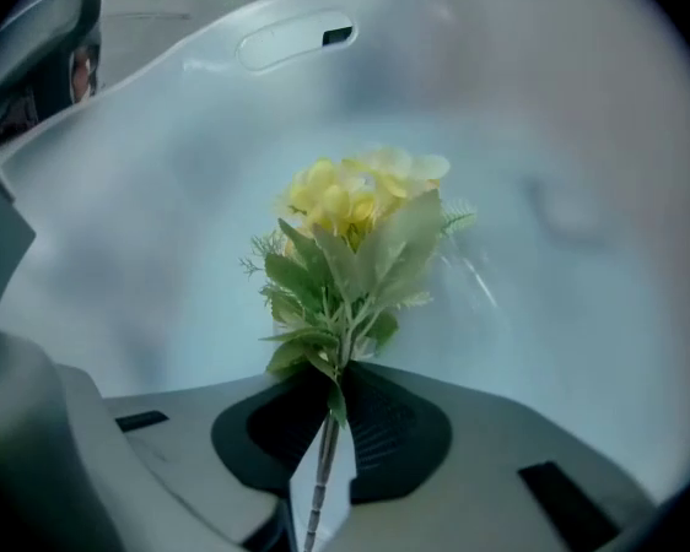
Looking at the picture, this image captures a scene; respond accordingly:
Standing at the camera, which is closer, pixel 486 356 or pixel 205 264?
pixel 486 356

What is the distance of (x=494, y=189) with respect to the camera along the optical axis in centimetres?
22.8

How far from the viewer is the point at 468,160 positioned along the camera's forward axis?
253mm

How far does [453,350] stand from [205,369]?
0.281 m

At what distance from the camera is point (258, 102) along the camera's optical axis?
387 mm

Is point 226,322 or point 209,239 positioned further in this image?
point 209,239

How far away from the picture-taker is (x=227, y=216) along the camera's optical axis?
27.8 centimetres

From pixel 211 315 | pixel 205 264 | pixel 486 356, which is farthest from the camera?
pixel 205 264

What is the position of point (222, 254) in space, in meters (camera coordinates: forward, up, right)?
(0.248, 0.031, -0.185)

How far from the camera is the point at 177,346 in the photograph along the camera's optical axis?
0.623 feet

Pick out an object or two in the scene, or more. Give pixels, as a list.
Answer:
- basket wall [564,138]
- flowers [354,247]

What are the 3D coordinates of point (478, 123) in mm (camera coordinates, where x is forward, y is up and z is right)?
(283, 334, 300)

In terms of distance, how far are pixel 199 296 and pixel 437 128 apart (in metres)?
0.519

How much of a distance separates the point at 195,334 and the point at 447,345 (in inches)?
12.04

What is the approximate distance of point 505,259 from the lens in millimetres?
203

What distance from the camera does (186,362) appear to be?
0.580 feet

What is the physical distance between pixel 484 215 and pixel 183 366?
1.481 ft

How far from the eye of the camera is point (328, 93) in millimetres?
366
